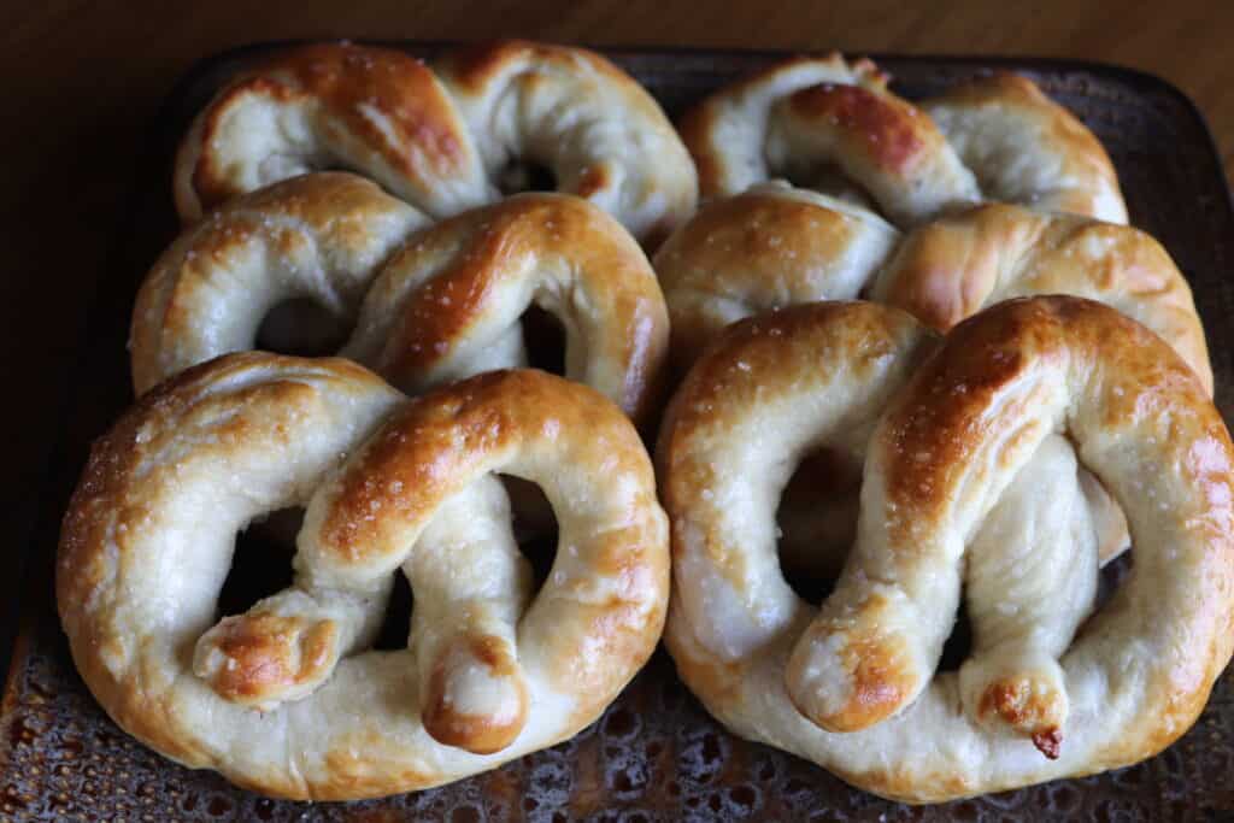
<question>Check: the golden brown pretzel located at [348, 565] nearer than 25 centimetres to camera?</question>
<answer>No.</answer>
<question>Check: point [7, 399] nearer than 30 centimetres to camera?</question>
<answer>No.</answer>
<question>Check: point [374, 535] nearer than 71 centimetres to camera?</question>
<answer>Yes.</answer>
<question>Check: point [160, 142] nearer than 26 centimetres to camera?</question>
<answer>No.</answer>
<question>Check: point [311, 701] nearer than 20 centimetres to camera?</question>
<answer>No.</answer>
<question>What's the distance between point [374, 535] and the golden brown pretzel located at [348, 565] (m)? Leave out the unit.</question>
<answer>0.008</answer>
